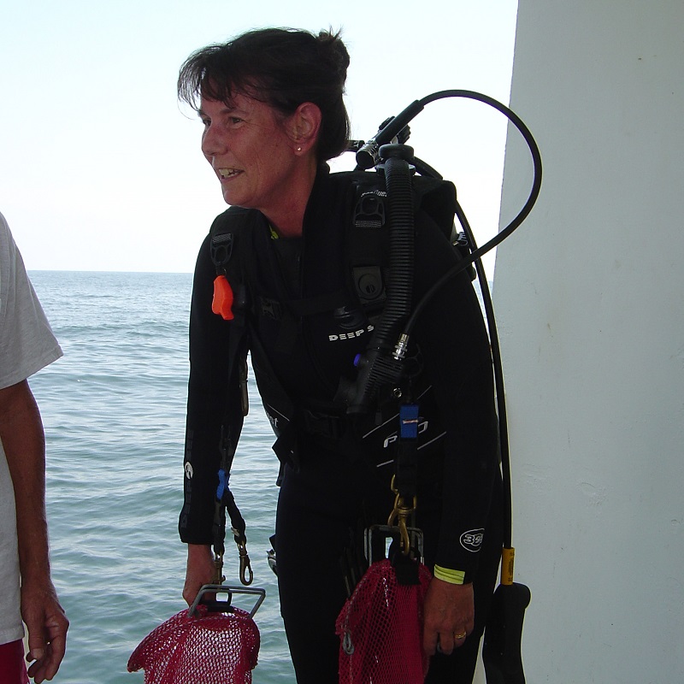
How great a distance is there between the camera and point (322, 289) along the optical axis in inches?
51.9

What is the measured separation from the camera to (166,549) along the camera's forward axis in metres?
4.16

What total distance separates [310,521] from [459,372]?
1.34 ft

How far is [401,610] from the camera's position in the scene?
4.20 feet

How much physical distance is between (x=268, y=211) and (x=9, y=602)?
740 millimetres

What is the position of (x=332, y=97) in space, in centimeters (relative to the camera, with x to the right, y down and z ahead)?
(-2, -42, 135)

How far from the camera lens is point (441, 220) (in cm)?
135

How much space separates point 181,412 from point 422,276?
661 cm

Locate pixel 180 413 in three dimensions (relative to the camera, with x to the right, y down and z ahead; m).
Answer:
(-1.54, 0.68, 7.53)

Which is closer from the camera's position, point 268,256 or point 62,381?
point 268,256

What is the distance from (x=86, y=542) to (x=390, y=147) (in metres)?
3.50

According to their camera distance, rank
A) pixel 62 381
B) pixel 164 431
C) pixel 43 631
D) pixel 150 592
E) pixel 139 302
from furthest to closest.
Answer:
pixel 139 302, pixel 62 381, pixel 164 431, pixel 150 592, pixel 43 631

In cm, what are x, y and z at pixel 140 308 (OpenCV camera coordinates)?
(-516, -86, 2014)

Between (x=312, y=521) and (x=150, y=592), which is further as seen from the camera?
(x=150, y=592)

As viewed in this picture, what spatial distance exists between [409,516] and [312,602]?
0.25 m

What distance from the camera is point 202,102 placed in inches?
52.4

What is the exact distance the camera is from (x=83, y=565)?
153 inches

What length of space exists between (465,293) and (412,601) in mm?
511

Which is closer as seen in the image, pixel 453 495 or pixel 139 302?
pixel 453 495

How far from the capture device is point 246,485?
16.8 ft

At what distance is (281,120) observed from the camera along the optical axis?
1307 mm

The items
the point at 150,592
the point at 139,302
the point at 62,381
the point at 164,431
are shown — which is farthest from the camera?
the point at 139,302

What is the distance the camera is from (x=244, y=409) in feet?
4.78
